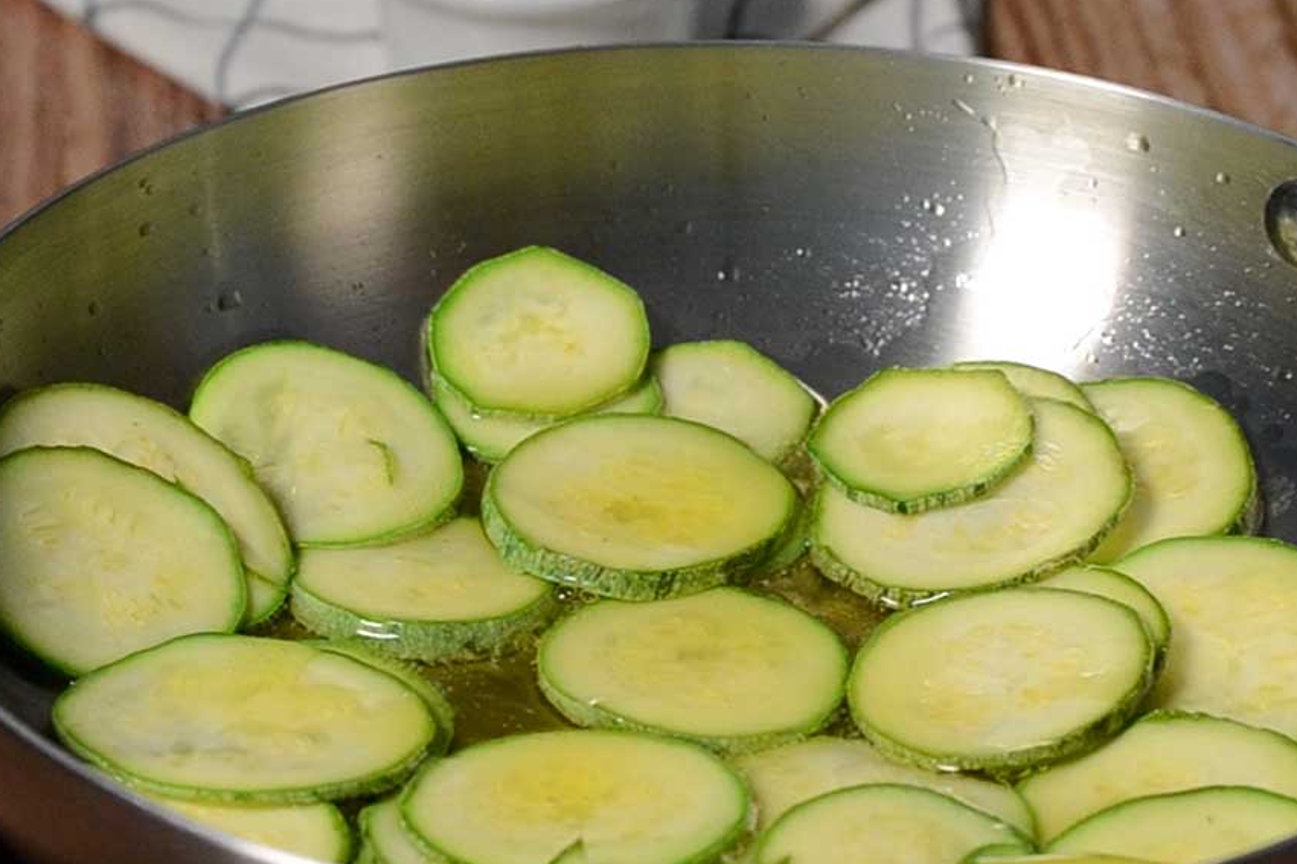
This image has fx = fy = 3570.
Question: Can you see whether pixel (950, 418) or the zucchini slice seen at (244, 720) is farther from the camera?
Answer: Pixel (950, 418)

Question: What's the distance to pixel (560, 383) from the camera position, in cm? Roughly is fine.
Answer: Approx. 69 centimeters

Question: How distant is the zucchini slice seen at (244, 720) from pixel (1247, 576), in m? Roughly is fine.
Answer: Approx. 0.18 meters

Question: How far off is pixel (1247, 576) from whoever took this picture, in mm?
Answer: Approx. 640 millimeters

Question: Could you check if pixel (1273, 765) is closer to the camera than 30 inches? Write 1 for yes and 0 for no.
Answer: 1

